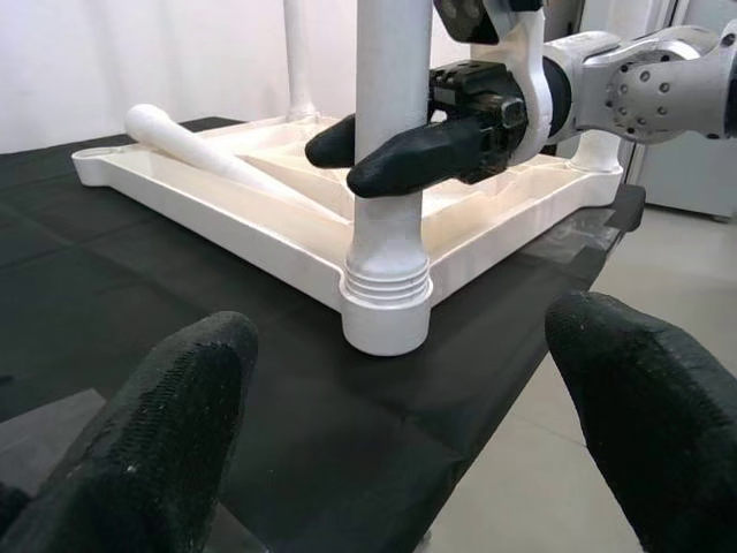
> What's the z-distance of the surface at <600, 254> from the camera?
15.9 in
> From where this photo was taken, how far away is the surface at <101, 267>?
15.0 in
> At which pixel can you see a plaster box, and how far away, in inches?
No plaster box in view, so I can't say.
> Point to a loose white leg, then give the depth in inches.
<196, 149>, 18.9 in
